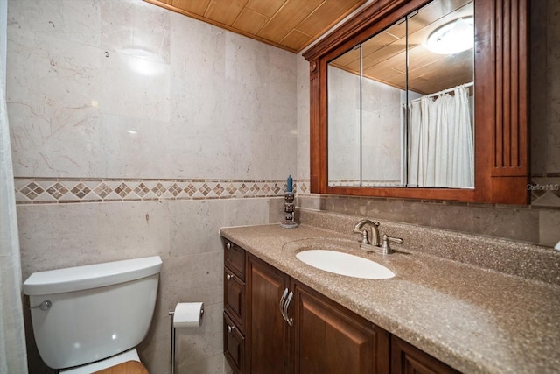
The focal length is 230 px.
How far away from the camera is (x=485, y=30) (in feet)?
2.47

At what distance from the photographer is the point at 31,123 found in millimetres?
1048

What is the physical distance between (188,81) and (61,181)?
0.83m

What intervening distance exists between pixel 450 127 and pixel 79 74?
169 cm

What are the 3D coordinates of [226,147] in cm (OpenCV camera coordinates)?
(-35, -26, 151)

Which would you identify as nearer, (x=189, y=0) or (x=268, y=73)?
(x=189, y=0)

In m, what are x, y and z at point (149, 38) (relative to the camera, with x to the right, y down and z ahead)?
(-0.72, -0.82, 1.29)

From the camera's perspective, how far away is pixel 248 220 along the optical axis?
1596 mm

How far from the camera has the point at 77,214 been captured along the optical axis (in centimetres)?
113

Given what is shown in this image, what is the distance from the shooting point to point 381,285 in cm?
67

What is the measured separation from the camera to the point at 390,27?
3.59ft

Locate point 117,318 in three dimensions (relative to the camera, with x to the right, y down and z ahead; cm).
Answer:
(-74, 59, 105)

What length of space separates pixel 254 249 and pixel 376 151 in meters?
0.80

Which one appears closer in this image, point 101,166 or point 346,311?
point 346,311

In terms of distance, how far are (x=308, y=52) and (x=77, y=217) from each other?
5.25 feet

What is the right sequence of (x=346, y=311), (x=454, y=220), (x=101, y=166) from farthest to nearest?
(x=101, y=166), (x=454, y=220), (x=346, y=311)

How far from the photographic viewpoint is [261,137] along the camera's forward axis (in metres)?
1.64

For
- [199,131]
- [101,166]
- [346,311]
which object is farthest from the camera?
[199,131]

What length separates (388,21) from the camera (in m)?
1.08

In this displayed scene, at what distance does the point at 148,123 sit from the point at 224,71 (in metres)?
0.59

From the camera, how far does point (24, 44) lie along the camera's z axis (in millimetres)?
1038

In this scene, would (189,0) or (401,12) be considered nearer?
(401,12)

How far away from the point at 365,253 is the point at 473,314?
0.52m
